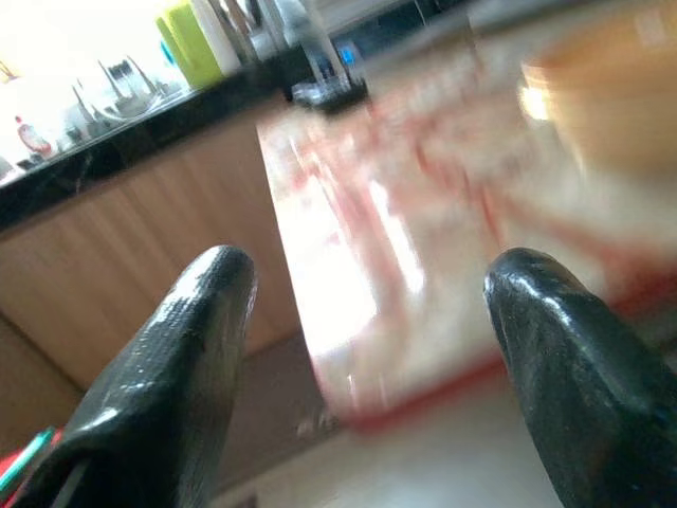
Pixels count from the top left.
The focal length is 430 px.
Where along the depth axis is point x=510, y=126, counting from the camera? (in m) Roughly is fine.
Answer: 0.35 m.
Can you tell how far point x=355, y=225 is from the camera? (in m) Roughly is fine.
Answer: 0.30 m.
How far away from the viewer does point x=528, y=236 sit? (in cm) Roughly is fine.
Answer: 21 cm.
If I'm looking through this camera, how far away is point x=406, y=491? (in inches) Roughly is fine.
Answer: 33 in.
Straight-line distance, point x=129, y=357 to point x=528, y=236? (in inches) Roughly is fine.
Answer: 8 in.
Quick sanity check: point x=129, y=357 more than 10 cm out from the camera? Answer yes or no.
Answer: No.
